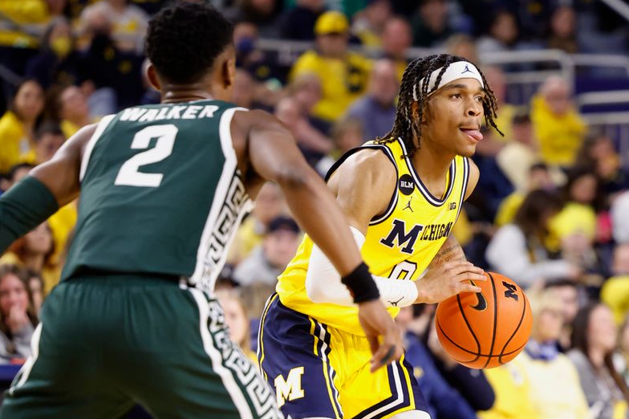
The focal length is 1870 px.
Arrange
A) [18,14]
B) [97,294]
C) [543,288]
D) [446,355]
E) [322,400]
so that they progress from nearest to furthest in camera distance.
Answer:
[97,294]
[322,400]
[446,355]
[543,288]
[18,14]

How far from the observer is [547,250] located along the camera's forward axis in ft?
57.7

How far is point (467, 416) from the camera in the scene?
12.0 meters

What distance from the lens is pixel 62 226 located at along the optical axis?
14300mm

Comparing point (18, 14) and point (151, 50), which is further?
point (18, 14)

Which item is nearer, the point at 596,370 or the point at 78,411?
the point at 78,411

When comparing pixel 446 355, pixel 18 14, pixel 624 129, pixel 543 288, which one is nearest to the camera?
pixel 446 355

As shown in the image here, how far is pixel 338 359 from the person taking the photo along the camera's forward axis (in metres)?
7.86

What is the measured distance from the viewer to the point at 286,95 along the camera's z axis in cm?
1966

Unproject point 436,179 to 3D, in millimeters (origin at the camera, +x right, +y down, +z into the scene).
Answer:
(530, -130, 8098)

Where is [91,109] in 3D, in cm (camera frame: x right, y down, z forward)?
(-221, -99, 1852)

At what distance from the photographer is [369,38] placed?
24.3 metres

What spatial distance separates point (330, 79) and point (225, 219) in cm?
1544

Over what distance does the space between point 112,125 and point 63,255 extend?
6.93m

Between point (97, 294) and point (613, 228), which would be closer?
point (97, 294)

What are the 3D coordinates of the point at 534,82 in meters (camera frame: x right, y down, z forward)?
(2.82, -1.63, 23.91)

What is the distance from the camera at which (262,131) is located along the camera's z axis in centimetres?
562

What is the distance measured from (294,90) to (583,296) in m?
4.18

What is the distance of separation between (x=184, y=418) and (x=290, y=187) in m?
0.73

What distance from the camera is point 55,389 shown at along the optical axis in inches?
212

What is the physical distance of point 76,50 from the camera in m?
18.3

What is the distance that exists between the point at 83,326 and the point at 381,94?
14243 mm

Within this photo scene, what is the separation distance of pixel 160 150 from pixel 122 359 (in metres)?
0.72
